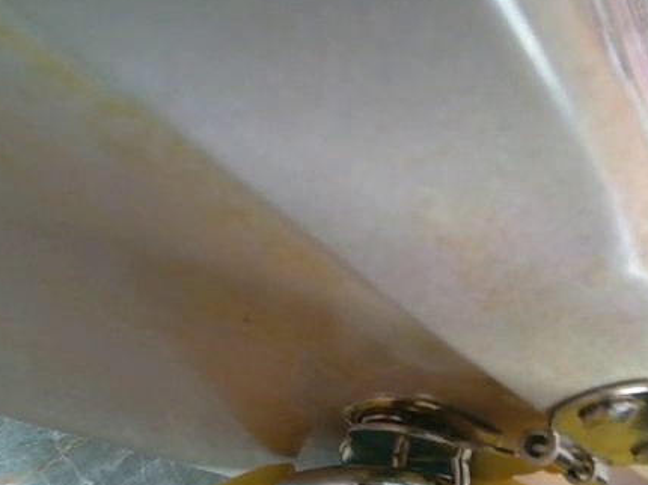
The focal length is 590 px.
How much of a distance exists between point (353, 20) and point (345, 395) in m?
0.049

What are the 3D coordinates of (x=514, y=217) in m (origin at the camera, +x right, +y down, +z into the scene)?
(0.015, -0.002, 0.045)

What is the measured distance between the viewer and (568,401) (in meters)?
0.061

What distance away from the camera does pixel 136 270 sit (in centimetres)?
6.1

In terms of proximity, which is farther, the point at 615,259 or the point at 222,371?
the point at 222,371

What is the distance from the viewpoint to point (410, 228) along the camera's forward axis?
0.047 meters

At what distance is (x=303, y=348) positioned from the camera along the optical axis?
0.067 meters

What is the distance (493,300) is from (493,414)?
0.079 ft

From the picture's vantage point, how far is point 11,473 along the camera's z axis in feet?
0.501

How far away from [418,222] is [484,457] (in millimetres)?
42

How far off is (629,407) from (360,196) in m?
0.037

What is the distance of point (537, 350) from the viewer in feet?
0.186

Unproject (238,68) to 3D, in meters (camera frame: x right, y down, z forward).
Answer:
(-0.005, -0.011, 0.040)

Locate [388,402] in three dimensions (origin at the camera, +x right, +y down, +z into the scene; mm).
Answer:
(8, 20, 72)

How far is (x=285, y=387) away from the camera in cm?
7.7

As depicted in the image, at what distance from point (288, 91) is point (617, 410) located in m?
0.046

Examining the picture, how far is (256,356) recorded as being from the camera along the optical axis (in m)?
0.071

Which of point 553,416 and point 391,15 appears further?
point 553,416

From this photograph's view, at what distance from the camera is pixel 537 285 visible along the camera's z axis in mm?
51

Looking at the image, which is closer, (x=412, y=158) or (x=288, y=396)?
(x=412, y=158)
